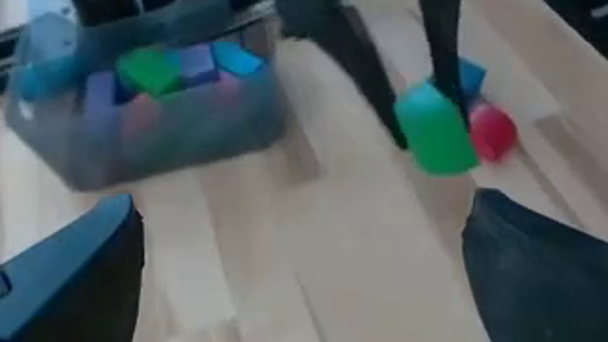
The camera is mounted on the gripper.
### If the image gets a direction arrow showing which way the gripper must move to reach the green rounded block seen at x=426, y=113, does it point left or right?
right

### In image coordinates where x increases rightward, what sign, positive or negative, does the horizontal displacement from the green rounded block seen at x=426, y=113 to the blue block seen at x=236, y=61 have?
negative

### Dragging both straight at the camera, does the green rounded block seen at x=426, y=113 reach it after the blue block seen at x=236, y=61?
no

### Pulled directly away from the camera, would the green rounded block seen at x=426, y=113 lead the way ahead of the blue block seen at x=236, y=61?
no

